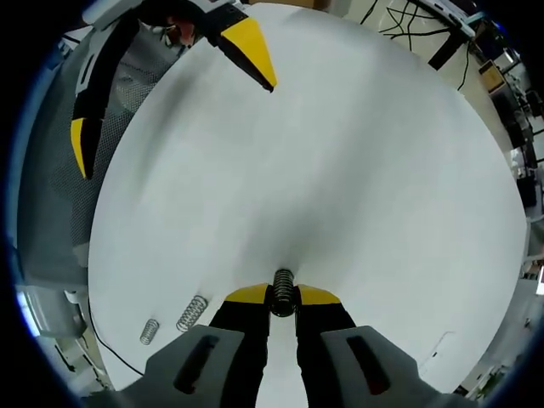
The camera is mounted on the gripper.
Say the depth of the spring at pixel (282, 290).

In this image, the depth of the spring at pixel (282, 290) is roughly 4.2 in.

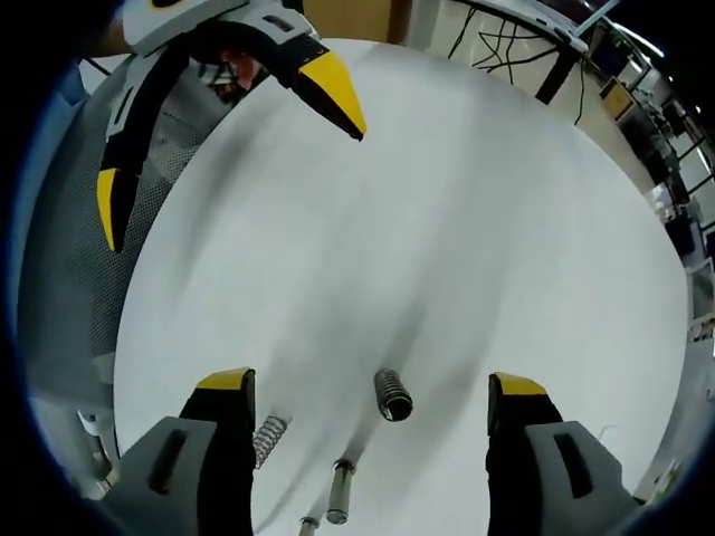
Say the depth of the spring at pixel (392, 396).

In this image, the depth of the spring at pixel (392, 396) is roughly 3.5 in.

